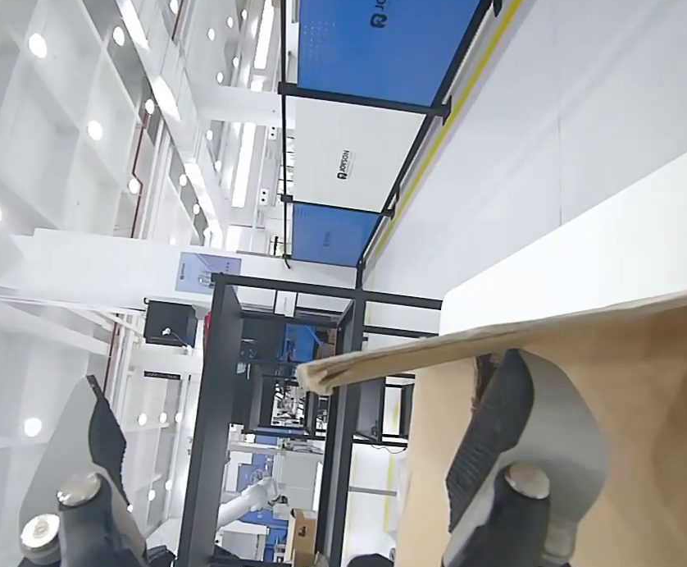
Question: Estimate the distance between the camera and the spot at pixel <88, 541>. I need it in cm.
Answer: 6 cm.

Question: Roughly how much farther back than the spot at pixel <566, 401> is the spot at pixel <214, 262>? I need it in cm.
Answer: 341 cm.

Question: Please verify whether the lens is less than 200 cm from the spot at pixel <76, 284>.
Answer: Nope.

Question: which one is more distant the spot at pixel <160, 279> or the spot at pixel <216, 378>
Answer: The spot at pixel <160, 279>.

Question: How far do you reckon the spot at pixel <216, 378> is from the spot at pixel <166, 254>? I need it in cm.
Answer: 295 cm.

